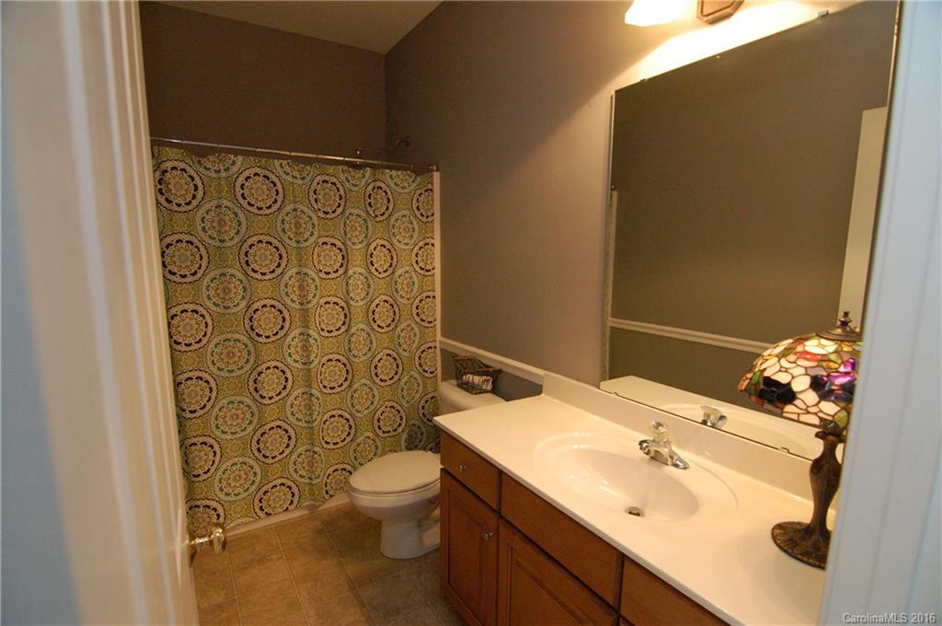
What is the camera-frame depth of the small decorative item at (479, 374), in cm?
222.9
